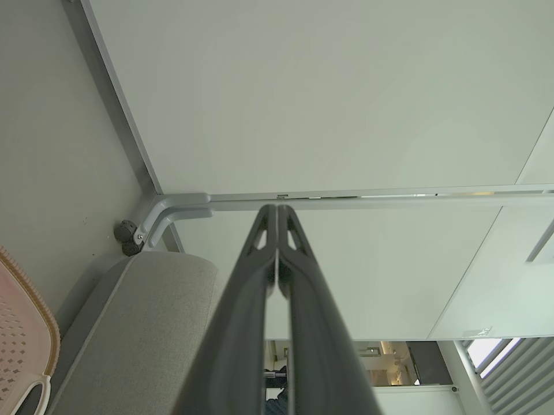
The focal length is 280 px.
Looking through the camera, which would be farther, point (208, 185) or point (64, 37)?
point (208, 185)

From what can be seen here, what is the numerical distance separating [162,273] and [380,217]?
28.62 inches

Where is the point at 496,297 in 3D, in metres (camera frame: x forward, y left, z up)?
(1.318, -1.019, -0.420)

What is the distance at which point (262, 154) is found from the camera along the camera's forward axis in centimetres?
84.3

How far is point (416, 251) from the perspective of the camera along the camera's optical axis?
1.11m

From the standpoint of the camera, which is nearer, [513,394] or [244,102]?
[244,102]

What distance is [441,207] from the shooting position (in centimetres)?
96.7

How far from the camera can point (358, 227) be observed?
3.406 ft

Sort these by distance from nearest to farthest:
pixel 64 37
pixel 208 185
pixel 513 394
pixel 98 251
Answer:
pixel 64 37 < pixel 98 251 < pixel 208 185 < pixel 513 394

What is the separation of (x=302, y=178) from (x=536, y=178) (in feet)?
2.40

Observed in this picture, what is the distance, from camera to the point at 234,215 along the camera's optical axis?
39.93 inches

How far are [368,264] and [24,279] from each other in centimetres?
109.1

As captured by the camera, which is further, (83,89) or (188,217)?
(188,217)

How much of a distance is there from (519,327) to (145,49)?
2077 millimetres

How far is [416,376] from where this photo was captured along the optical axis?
4337 mm

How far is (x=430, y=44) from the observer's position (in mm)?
635

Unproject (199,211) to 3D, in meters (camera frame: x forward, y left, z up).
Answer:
(0.984, 0.268, -0.013)

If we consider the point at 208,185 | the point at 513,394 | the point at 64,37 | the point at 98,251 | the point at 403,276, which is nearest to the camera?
the point at 64,37

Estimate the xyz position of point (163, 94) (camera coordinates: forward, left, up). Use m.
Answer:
(0.726, 0.301, 0.301)

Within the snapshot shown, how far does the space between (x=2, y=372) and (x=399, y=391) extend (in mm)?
4822

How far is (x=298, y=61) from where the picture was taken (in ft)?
2.20

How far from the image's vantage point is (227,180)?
0.91 m

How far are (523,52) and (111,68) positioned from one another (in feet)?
3.27
